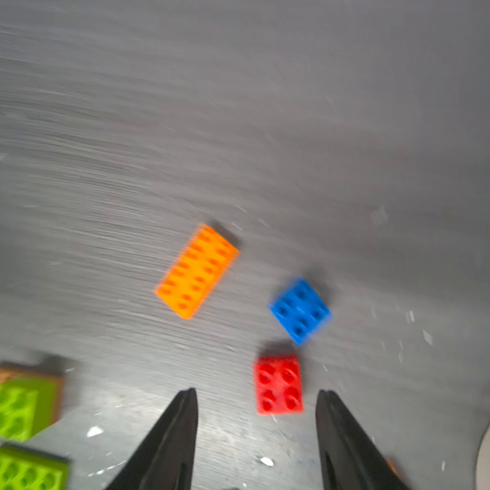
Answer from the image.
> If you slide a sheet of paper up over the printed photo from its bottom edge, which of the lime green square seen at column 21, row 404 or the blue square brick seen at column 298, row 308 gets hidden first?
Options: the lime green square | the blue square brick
the lime green square
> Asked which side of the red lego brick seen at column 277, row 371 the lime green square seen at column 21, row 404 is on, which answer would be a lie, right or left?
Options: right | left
right
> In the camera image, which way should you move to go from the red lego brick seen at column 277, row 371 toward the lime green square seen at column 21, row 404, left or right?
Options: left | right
left
